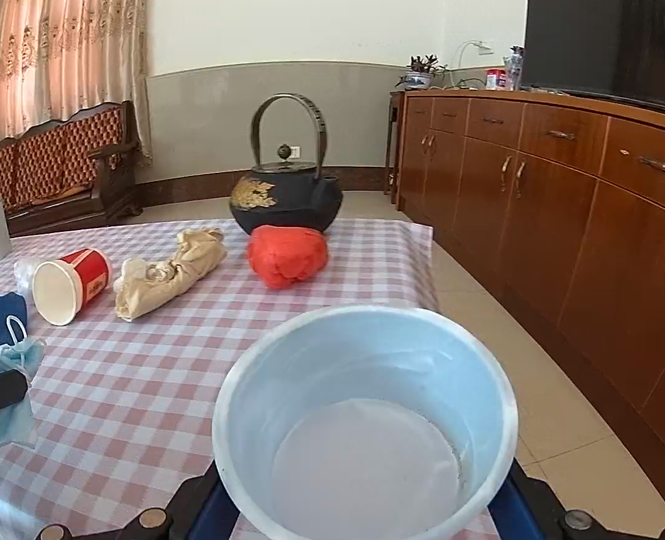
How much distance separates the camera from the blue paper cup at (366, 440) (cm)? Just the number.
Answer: 11.8
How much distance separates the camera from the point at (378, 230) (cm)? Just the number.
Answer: 52.4
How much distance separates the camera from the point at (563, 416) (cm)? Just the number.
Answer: 75.6
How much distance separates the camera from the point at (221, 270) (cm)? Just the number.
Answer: 41.0
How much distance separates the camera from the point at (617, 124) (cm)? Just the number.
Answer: 66.9
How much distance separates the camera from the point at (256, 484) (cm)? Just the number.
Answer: 9.1
